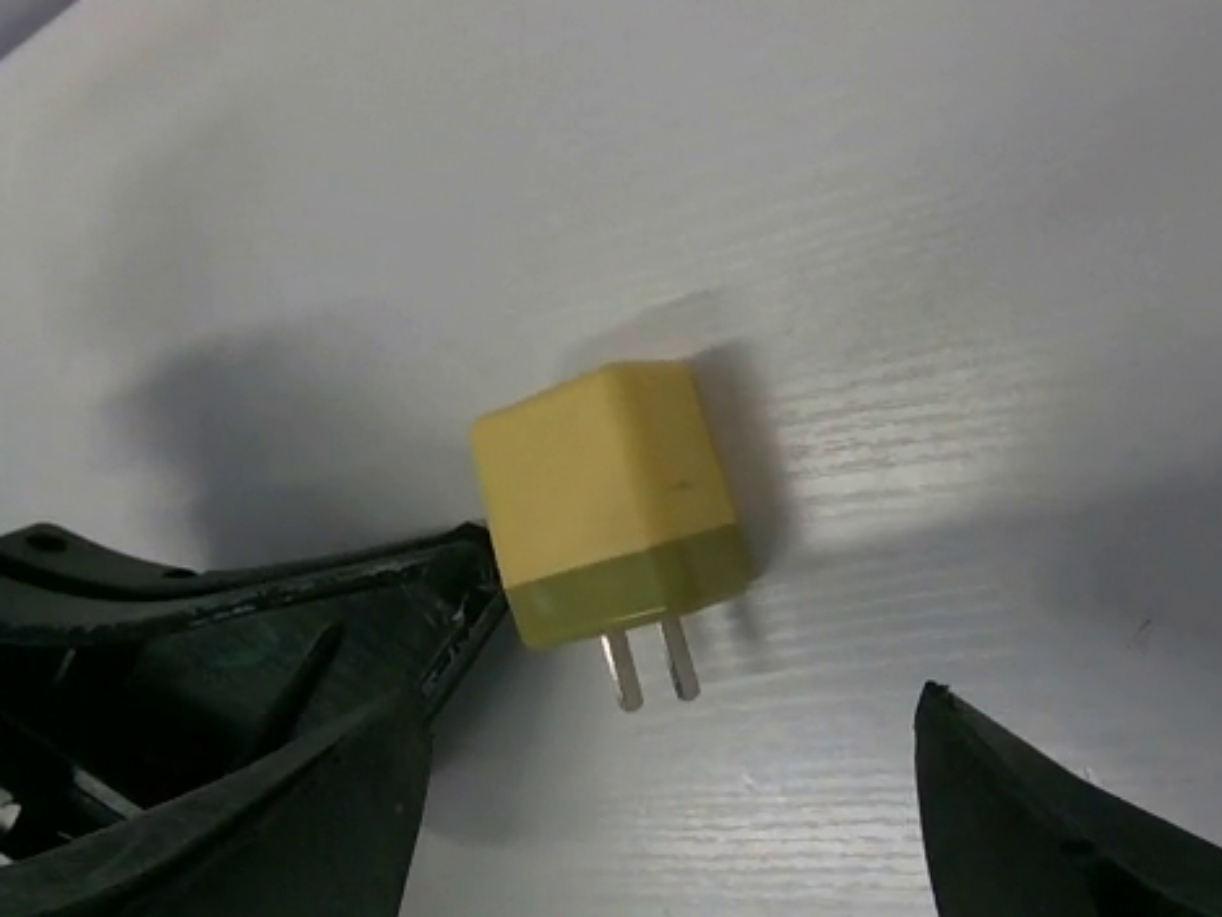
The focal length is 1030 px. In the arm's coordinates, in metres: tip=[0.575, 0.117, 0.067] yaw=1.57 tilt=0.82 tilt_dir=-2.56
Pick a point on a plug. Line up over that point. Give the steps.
Plug: pixel (611, 506)
Where the gripper would land: (815, 632)
Offset right in the picture ~ -0.025 m
Offset up in the picture ~ 0.026 m
Picture right, in the arm's axes = (cos(yaw), sin(yaw)) = (cos(1.57), sin(1.57)) = (0.001, 1.000)
Picture up, in the arm's axes = (-sin(yaw), cos(yaw)) = (-1.000, 0.001)
Move = offset right * picture right + offset up * picture up = -0.025 * (0.001, 1.000) + 0.026 * (-1.000, 0.001) = (-0.026, -0.025) m
New position = tip + move = (0.575, 0.117) + (-0.026, -0.025) = (0.549, 0.092) m
Distance to move = sqrt((-0.026)**2 + (-0.025)**2) = 0.036 m
Lined up before moving (within 0.02 m)? 0.036 >= 0.02, so no
